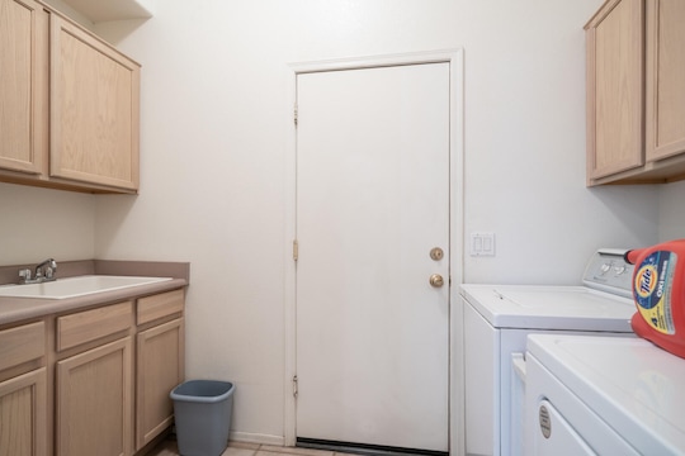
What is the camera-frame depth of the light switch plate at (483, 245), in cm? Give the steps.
Edges: (469, 244), (495, 244)
True size across the view ≈ 13.4 cm
Size in pixels = 495 - 469 = 26 px
Focal length ≈ 350 px
Distance = focal length * true size / size in pixels = 350 * 13.4 / 26 = 180.4 cm
